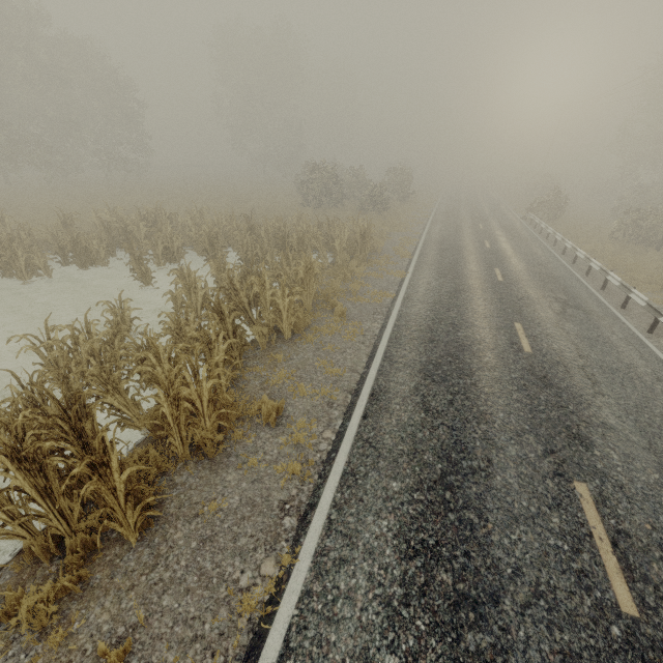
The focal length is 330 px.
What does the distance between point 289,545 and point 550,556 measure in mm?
3308

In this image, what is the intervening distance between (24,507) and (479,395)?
7421 millimetres

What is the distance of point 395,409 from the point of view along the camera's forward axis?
256 inches

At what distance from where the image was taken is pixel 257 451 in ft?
18.7

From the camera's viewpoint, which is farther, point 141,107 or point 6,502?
point 141,107

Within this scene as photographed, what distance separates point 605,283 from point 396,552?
15114 millimetres

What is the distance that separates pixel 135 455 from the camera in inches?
196

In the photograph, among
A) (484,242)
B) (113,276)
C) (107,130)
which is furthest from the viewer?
(107,130)

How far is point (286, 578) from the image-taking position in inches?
155

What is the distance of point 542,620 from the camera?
11.8ft

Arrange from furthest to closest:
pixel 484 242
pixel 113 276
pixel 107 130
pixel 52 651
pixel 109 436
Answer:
1. pixel 107 130
2. pixel 484 242
3. pixel 113 276
4. pixel 109 436
5. pixel 52 651

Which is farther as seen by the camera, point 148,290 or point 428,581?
point 148,290

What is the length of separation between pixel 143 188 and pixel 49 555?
3423 centimetres

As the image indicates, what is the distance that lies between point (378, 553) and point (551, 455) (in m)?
3.52

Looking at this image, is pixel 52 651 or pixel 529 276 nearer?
pixel 52 651

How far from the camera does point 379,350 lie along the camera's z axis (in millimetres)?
8500

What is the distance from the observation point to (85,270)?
13664 millimetres

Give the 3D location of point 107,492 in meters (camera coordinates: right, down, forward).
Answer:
(-2.49, 1.79, 3.68)

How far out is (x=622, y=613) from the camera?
3.67m

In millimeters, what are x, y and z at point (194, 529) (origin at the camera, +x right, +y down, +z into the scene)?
(-1862, 2691, 4496)

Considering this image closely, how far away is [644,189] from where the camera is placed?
1102 inches
